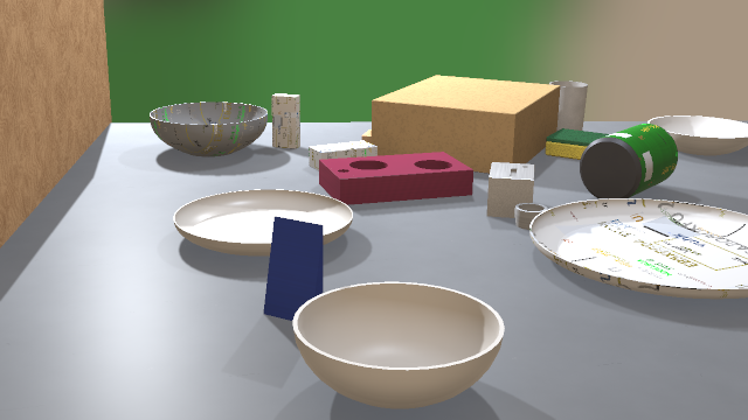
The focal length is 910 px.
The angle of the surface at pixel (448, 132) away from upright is 0 deg.
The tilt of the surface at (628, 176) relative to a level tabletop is 90 deg.
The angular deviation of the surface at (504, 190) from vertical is 0 deg.
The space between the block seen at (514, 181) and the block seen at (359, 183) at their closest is 2.3 cm.
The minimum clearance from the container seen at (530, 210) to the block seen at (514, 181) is 0.6 cm.
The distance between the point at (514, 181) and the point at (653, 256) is 16.9 cm.
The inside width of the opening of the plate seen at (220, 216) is 17.1 cm.
